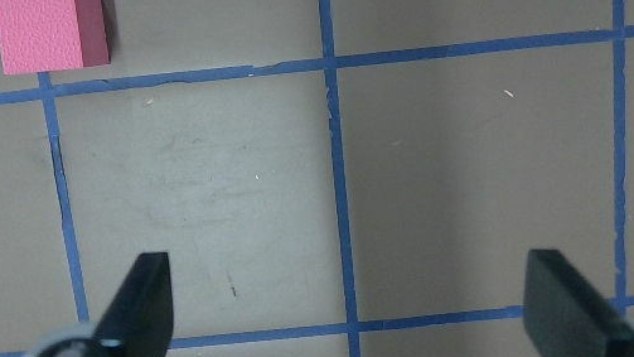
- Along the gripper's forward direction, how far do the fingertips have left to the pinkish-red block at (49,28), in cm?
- about 28.1 cm
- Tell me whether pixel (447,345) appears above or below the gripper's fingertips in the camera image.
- below
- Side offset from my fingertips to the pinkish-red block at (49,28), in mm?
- 204 mm left
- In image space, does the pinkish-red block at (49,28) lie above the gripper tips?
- yes
